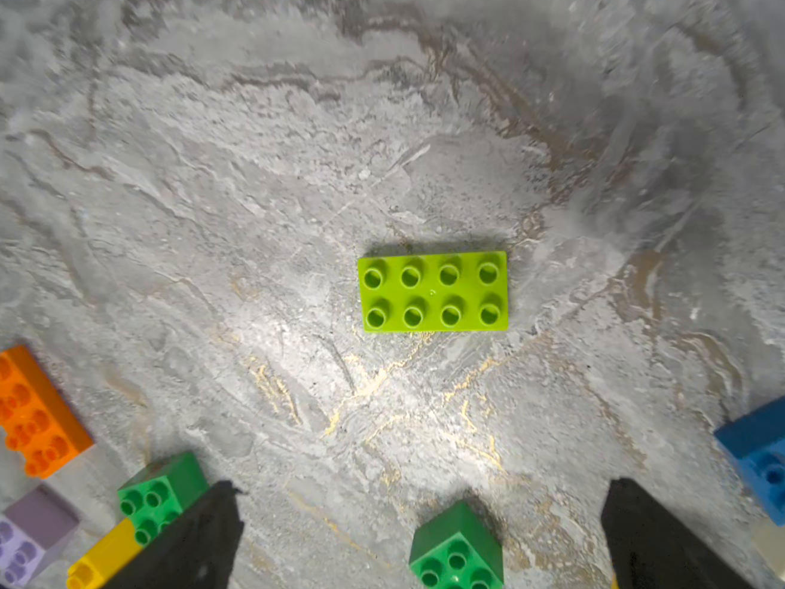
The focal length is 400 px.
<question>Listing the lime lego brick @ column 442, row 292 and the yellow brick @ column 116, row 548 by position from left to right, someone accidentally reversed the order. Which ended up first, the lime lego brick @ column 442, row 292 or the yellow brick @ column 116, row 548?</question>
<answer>The lime lego brick</answer>
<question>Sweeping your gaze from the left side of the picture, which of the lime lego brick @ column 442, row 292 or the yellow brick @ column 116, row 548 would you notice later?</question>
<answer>The lime lego brick</answer>
